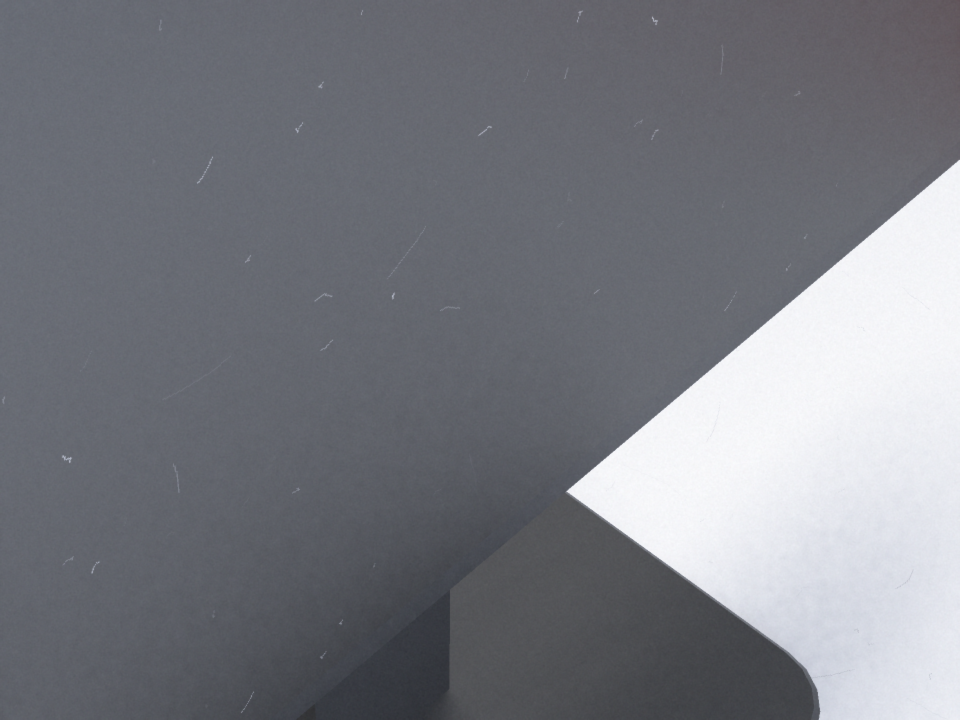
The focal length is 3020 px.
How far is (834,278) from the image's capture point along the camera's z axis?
1.037 m

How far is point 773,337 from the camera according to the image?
3.342 ft

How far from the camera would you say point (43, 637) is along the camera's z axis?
0.696 m

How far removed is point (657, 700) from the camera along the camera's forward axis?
2.979 feet

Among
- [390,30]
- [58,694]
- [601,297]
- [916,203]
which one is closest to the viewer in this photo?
[390,30]

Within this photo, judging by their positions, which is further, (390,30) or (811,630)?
(811,630)

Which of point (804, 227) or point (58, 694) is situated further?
point (804, 227)

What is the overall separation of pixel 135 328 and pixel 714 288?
261 millimetres

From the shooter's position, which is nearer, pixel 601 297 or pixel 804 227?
pixel 601 297

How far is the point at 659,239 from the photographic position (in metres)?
0.829

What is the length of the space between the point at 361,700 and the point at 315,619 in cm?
7.9

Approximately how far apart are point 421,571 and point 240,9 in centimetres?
24.7

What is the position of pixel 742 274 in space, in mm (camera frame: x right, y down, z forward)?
(77, -25, 884)

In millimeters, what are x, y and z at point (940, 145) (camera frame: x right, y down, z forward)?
(144, -67, 945)

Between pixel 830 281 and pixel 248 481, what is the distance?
0.359 m

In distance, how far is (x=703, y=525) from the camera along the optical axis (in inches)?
37.99

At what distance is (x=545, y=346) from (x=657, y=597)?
0.149 meters

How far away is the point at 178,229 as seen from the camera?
648 millimetres

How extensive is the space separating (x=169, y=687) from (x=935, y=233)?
0.400m

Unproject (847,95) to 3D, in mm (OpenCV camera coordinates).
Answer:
(106, -76, 872)

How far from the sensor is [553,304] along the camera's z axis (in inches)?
31.55

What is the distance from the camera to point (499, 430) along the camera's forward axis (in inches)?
32.19

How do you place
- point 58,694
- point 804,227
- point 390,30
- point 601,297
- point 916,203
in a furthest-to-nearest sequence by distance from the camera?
point 916,203, point 804,227, point 601,297, point 58,694, point 390,30
